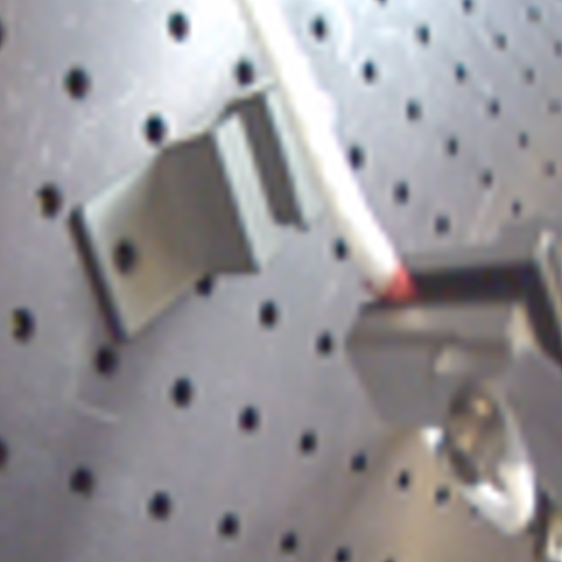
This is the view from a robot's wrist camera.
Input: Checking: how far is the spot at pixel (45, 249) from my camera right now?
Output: Roughly 17.7cm.
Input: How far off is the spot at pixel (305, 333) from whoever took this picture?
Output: Roughly 23.3cm.
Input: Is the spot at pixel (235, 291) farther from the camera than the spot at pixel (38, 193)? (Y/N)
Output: Y.
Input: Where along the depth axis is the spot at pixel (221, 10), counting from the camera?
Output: Roughly 21.3cm.
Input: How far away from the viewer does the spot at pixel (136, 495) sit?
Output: Roughly 19.3cm.
